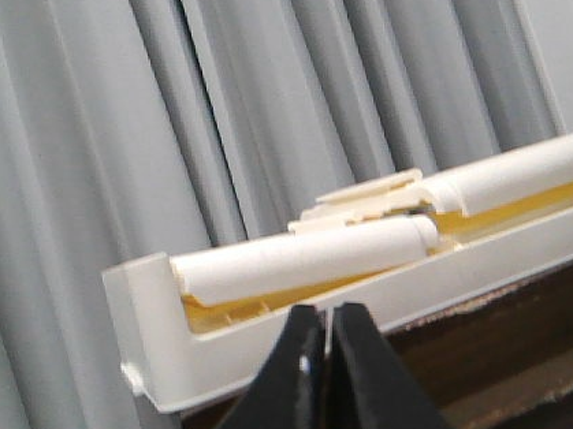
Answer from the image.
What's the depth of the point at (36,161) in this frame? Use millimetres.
784 mm
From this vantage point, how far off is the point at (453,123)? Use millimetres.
1010 mm
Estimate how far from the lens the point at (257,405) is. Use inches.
3.2 in
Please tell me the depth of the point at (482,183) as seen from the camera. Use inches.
14.9 in
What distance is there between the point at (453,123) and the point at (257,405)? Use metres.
0.977 m
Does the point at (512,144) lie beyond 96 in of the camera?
No
